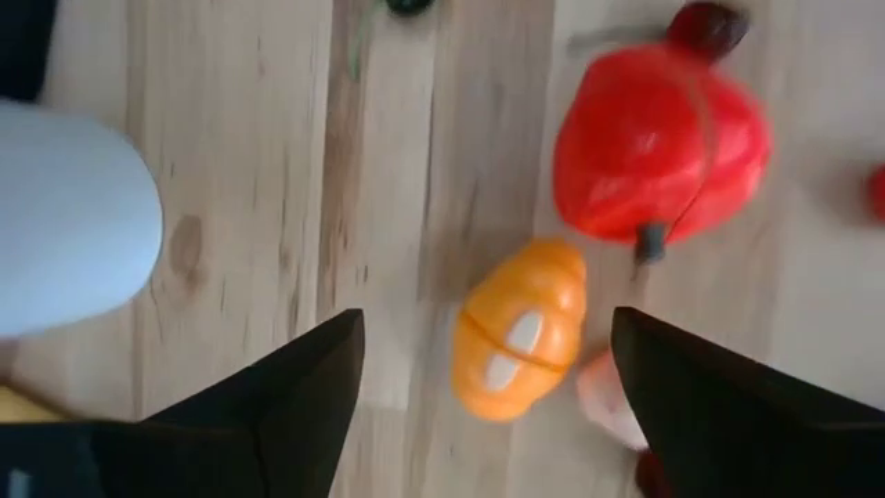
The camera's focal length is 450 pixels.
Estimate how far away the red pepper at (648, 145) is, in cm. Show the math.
Real span ≈ 5.6 cm
Endpoints: (570, 111), (754, 193)
Apparent span = √((754 - 570)² + (193 - 111)²) = 201 px
Depth = focal length × real span / apparent span = 450 × 5.6 / 201 = 12.5 cm
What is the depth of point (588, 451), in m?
0.177
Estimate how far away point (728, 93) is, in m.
0.117
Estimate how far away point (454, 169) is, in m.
0.177
